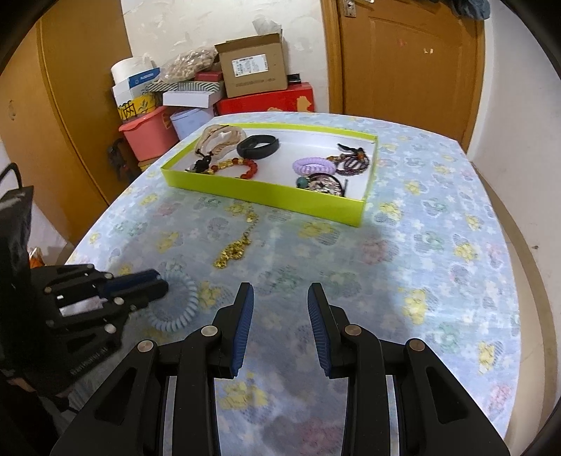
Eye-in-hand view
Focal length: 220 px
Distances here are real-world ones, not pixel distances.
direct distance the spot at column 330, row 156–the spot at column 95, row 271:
296 millimeters
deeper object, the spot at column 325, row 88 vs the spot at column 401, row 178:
the spot at column 325, row 88
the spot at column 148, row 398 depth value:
43 millimeters
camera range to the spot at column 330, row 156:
268 millimeters
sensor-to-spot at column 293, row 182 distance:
250 millimeters
